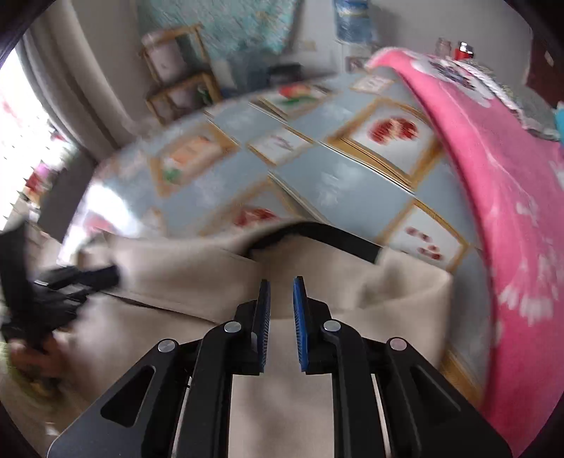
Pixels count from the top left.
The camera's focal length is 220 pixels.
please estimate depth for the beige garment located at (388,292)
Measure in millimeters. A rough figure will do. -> 129
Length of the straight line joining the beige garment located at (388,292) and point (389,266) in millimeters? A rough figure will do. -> 20
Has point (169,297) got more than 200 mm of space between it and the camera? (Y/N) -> N
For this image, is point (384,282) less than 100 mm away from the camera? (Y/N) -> N
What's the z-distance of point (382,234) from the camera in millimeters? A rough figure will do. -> 165
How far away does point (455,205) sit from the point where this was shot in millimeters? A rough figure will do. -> 150
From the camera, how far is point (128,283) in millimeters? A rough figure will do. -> 171
